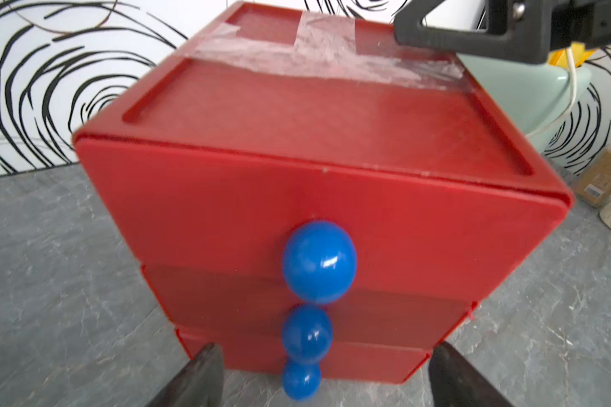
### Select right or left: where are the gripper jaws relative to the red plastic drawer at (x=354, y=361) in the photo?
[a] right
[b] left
b

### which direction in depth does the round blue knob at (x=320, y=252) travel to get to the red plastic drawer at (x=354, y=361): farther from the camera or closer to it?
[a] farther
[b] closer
a

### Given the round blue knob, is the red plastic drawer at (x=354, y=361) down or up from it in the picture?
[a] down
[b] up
a

